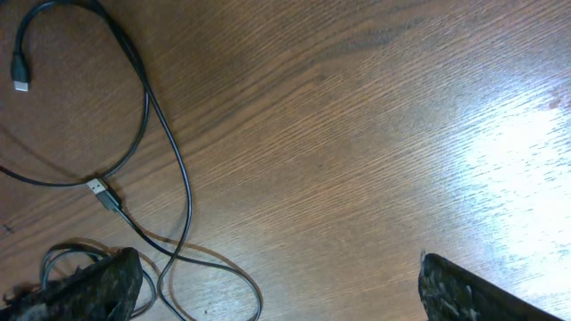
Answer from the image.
left/right distance from the fingertips to the small plug at (19, 70)
a) left: 19.7 cm
b) right: 19.7 cm
-> a) left: 19.7 cm
For alignment with the small plug at (19, 70), how much vertical motion in the tool frame does the gripper need?
a) up: 4.3 cm
b) down: 4.3 cm
-> a) up: 4.3 cm
In gripper-forward terms, how far away is the small plug at (19, 70) from the tips?
a) 14.8 cm
b) 30.5 cm
-> a) 14.8 cm
